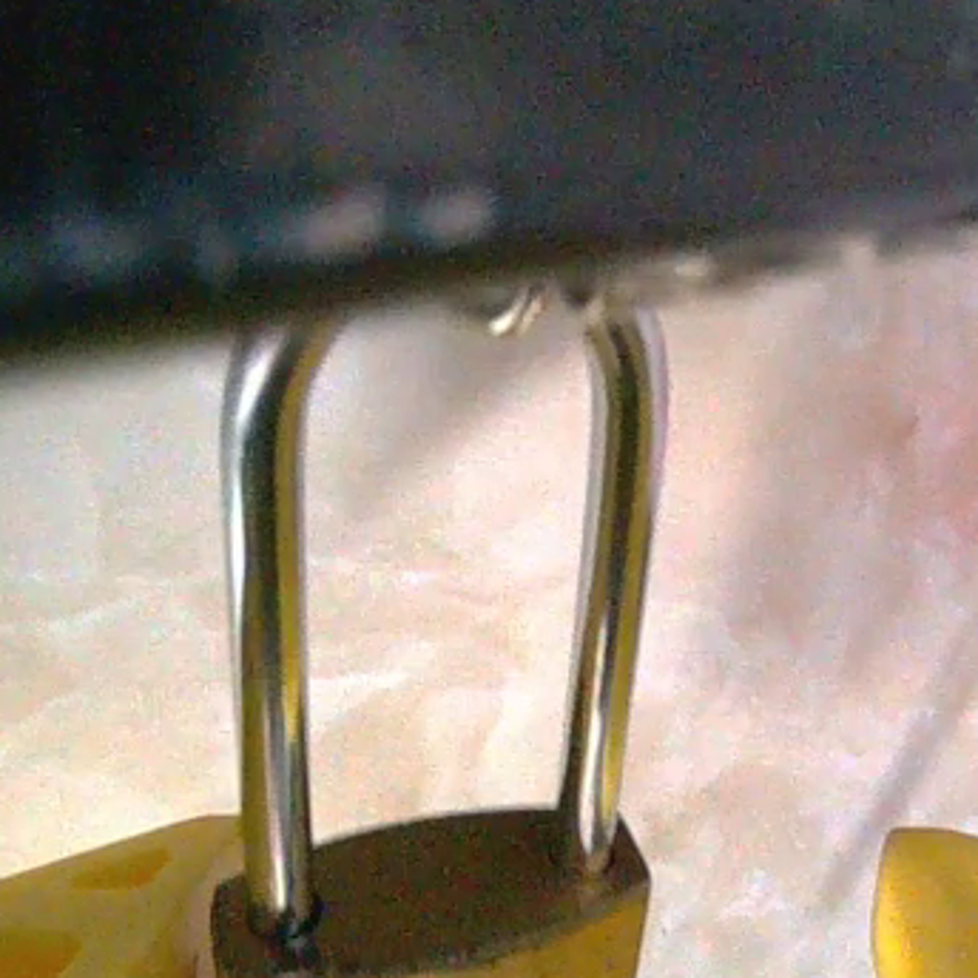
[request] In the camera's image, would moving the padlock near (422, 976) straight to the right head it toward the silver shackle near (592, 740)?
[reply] Yes
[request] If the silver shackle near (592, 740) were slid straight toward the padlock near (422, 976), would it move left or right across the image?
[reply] Left
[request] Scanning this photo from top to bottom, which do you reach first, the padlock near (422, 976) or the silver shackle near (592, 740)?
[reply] The silver shackle
